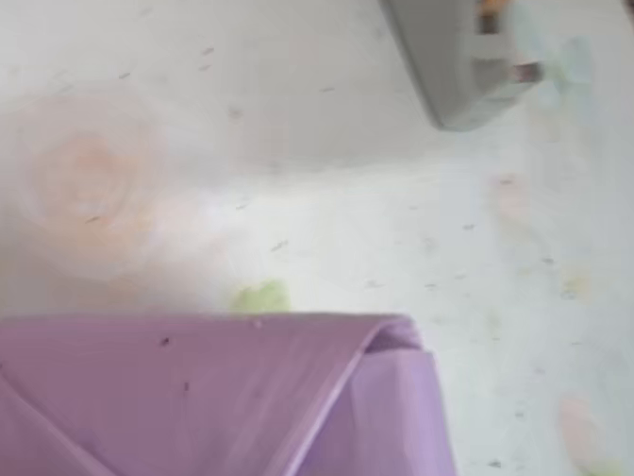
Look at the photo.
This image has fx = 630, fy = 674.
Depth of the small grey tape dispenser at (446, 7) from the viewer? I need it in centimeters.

approximately 39.9 centimeters

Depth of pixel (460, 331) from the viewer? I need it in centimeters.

approximately 36.9 centimeters

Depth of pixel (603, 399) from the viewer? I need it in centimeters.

approximately 43.9 centimeters

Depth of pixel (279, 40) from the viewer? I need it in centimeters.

approximately 34.3 centimeters

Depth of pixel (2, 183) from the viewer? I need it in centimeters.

approximately 21.2 centimeters

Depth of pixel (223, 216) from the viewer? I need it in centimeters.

approximately 28.0 centimeters

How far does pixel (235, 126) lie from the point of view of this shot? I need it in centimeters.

approximately 30.3 centimeters

